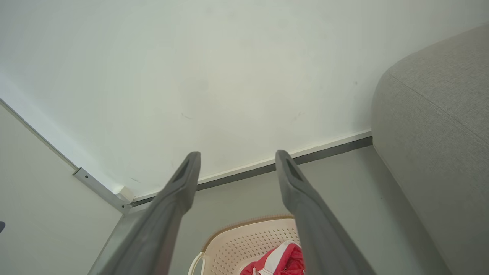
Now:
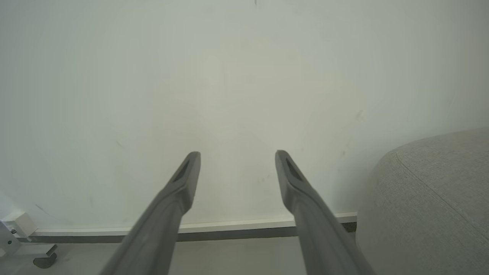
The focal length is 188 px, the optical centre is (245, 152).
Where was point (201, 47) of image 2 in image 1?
[234, 27]
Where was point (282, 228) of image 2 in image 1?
[315, 153]
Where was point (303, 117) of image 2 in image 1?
[318, 62]
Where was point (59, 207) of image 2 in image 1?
[149, 175]
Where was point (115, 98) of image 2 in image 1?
[177, 82]
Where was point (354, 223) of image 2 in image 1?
[371, 137]
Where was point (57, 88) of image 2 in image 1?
[133, 86]
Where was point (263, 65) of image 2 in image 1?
[282, 29]
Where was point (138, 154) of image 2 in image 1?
[200, 121]
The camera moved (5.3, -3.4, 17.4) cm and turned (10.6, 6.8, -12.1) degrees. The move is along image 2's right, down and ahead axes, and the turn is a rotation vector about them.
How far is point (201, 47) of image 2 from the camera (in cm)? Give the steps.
Match in image 1: (234, 27)
Lens distortion: small
Corrected for the turn = (234, 27) rotated by (-10.6, -6.8, 12.1) degrees = (234, 70)
Shift in x = 234 − 201 = 33 px
Pixels from centre = 234 − 245 = -11 px
Depth = (focal length × move right − pixels from centre × move ahead) ÷ shift = (188 × 5.3 − (-11) × 17.4) ÷ 33 = (996.4 − (-191.4)) ÷ 33 = 1187.8 ÷ 33 = 36.0 cm
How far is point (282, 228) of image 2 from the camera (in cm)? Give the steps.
Match in image 1: (315, 153)
Lens distortion: small
Corrected for the turn = (315, 153) rotated by (-10.6, -6.8, 12.1) degrees = (287, 200)
Shift in y = 200 − 228 = -28 px
Pixels from centre = 200 − 152 = 48 px
Depth = (focal length × move down − pixels from centre × move ahead) ÷ shift = (188 × (-3.4) − 48 × 17.4) ÷ (-28) = (-639.2 − 835.2) ÷ (-28) = -1474.4 ÷ (-28) = 52.7 cm
